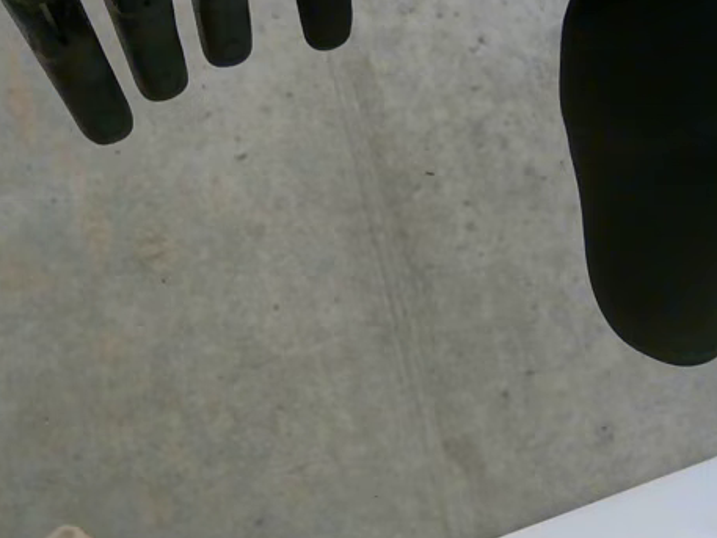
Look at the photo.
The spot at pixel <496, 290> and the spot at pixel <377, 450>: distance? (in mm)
232 mm
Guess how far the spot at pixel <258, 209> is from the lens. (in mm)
679 mm
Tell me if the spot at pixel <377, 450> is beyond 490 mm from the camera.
yes
